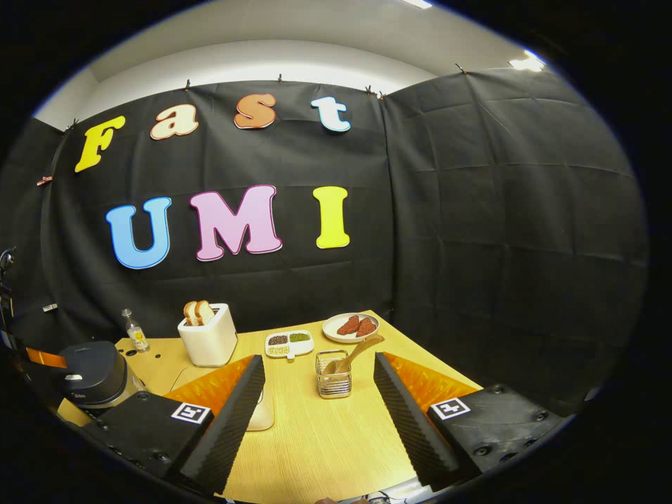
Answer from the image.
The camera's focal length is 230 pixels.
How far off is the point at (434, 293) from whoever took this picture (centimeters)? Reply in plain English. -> From the lens, the point at (434, 293) is about 104.7 centimeters away.
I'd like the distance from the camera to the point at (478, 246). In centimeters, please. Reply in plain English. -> In camera coordinates, the point at (478, 246) has a depth of 89.0 centimeters.
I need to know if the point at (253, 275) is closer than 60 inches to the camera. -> Yes.
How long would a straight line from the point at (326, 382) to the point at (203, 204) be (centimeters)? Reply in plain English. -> The segment joining the point at (326, 382) and the point at (203, 204) has a length of 82.2 centimeters.
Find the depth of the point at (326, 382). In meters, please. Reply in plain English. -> Measured from the camera, the point at (326, 382) is 0.396 meters away.
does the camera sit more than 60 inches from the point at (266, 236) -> No.
